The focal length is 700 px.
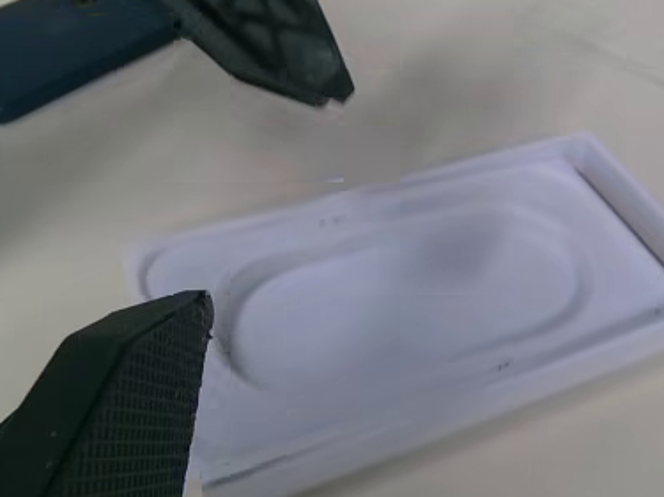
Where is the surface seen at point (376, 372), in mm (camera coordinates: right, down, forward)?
(14, 38, 212)

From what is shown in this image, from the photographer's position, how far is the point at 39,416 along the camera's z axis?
0.067 meters

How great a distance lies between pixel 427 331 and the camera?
0.221 m

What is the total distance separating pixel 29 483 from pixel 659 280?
21.9 cm

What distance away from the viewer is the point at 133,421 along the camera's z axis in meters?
0.074

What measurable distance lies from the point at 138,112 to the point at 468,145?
14.3cm

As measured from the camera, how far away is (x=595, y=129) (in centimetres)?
28.8

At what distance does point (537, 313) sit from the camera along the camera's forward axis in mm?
224

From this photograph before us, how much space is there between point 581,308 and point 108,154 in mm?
194

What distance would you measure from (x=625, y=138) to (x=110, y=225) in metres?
0.207

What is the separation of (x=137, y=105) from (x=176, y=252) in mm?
96

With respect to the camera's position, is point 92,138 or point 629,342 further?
point 92,138

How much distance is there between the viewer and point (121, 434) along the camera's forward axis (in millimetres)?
71

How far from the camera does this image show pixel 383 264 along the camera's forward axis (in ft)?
0.791

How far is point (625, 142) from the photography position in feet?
0.922

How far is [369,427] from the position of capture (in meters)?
0.198

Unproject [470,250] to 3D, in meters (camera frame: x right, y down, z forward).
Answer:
(0.049, 0.001, 0.243)

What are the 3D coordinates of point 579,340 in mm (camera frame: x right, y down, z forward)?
(79, 29, 216)

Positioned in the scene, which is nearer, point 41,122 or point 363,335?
point 363,335

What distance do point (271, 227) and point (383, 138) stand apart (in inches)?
2.61
